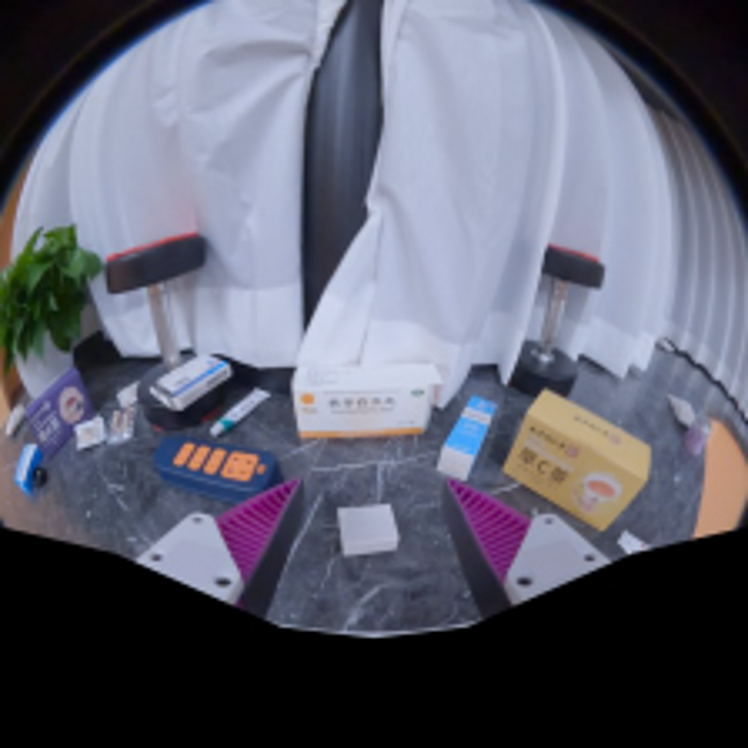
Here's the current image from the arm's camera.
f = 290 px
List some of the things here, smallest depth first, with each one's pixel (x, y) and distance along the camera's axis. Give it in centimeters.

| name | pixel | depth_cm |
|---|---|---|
| small white box | [368, 529] | 23.8 |
| yellow tea box | [562, 452] | 25.4 |
| blue white box | [462, 445] | 31.6 |
| small white box | [178, 389] | 32.3 |
| small white box | [389, 399] | 35.7 |
| small white box | [128, 395] | 40.9 |

